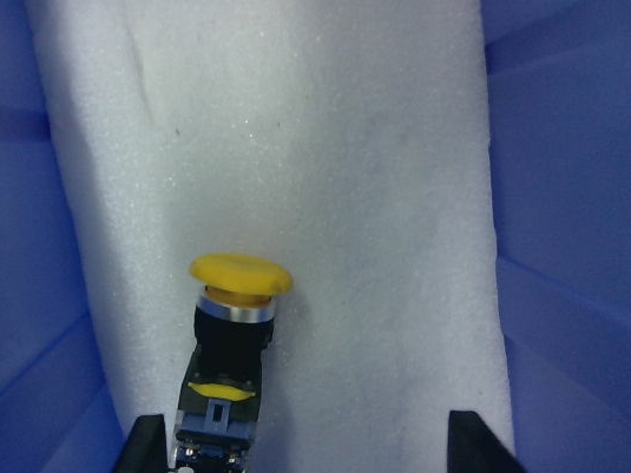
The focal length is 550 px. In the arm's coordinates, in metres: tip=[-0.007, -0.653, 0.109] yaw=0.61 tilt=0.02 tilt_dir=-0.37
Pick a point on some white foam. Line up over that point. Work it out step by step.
White foam: pixel (354, 131)
Where the gripper would land: (291, 354)
Gap right in the picture ≈ 0.026 m
Gap up in the picture ≈ 0.092 m
Picture right, in the arm's axes = (cos(yaw), sin(yaw)) = (cos(0.61), sin(0.61)) = (0.820, 0.573)
Picture up, in the arm's axes = (-sin(yaw), cos(yaw)) = (-0.573, 0.820)
Move = gap right × picture right + gap up × picture up = 0.026 × (0.820, 0.573) + 0.092 × (-0.573, 0.820) = (-0.031, 0.090) m
New position = tip + move = (-0.007, -0.653) + (-0.031, 0.090) = (-0.038, -0.563) m
Distance to move = √((-0.031)² + 0.090²) = 0.095 m
Lined up already (within 0.02 m)? 0.095 ≥ 0.02, so no
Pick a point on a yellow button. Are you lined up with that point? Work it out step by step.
Yellow button: pixel (228, 360)
Where the gripper would land: (291, 354)
Gap right in the picture ≈ -0.024 m
Gap up in the picture ≈ 0.009 m
Picture right, in the arm's axes = (cos(yaw), sin(yaw)) = (cos(0.61), sin(0.61)) = (0.820, 0.573)
Picture up, in the arm's axes = (-sin(yaw), cos(yaw)) = (-0.573, 0.820)
Move = gap right × picture right + gap up × picture up = -0.024 × (0.820, 0.573) + 0.009 × (-0.573, 0.820) = (-0.025, -0.006) m
New position = tip + move = (-0.007, -0.653) + (-0.025, -0.006) = (-0.032, -0.659) m
Distance to move = √((-0.025)² + (-0.006)²) = 0.026 m
Lined up (within 0.02 m)? 0.026 ≥ 0.02, so no
